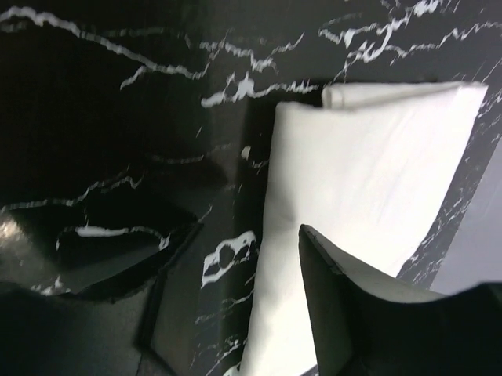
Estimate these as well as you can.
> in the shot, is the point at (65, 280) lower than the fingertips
Yes
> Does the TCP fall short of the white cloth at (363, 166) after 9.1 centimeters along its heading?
no
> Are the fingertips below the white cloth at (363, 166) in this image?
Yes
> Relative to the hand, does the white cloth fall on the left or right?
Right!
